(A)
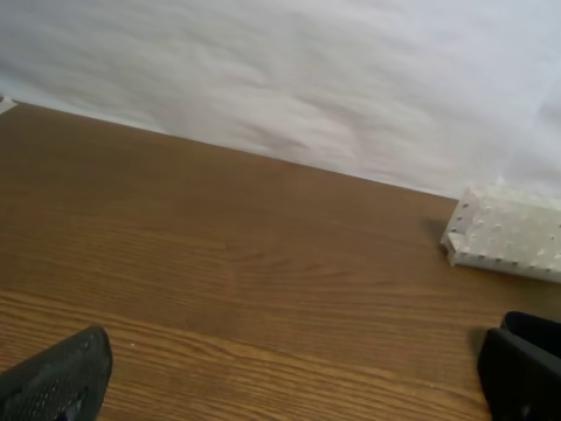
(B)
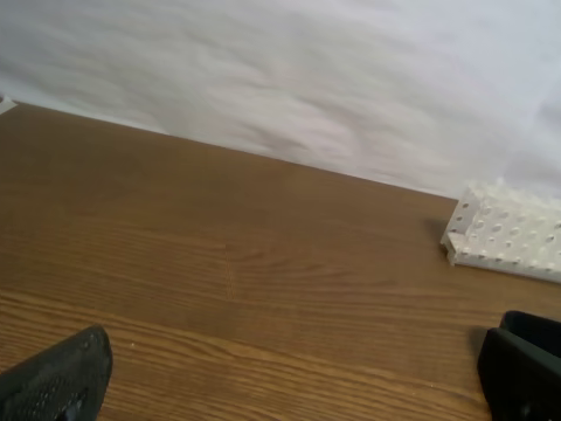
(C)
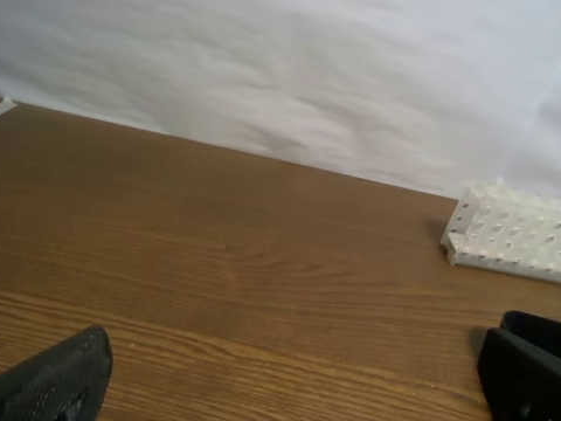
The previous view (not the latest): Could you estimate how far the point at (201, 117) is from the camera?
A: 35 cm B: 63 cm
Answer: B
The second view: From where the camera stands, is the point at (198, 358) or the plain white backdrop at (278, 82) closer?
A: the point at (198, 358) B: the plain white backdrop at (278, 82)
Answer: A
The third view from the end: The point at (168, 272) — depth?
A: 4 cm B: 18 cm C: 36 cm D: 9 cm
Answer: C
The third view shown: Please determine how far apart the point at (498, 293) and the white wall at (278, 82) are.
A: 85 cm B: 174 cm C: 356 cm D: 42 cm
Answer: D
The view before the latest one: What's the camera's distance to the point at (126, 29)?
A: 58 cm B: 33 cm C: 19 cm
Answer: A
